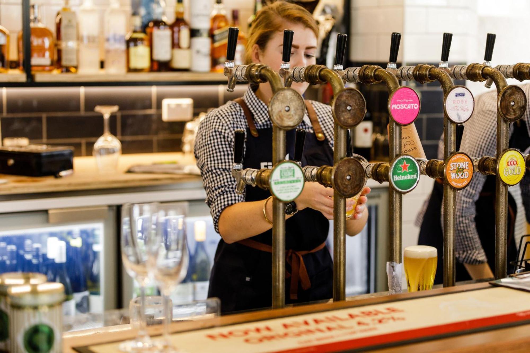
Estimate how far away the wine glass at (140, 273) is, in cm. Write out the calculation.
Opposite edges: (139, 202), (135, 352)
Actual size ≈ 21.6 cm
Size in the image = sqrt((139 - 135)^2 + (352 - 202)^2) = 150 px
Focal length ≈ 710 px
Distance = focal length * actual size / size in the image = 710 * 21.6 / 150 = 102.2 cm
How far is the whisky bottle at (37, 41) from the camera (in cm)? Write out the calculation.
Opposite edges: (34, 4), (37, 71)
Actual size ≈ 30.4 cm
Size in the image = sqrt((37 - 34)^2 + (71 - 4)^2) = 67 px
Distance = focal length * actual size / size in the image = 710 * 30.4 / 67 = 322.1 cm
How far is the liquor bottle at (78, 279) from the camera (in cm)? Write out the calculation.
Opposite edges: (72, 237), (82, 313)
Actual size ≈ 33.3 cm
Size in the image = sqrt((82 - 72)^2 + (313 - 237)^2) = 77 px
Distance = focal length * actual size / size in the image = 710 * 33.3 / 77 = 307.1 cm
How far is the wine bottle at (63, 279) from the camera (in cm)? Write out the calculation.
Opposite edges: (56, 239), (68, 315)
Actual size ≈ 33.2 cm
Size in the image = sqrt((68 - 56)^2 + (315 - 239)^2) = 77 px
Distance = focal length * actual size / size in the image = 710 * 33.2 / 77 = 306.1 cm
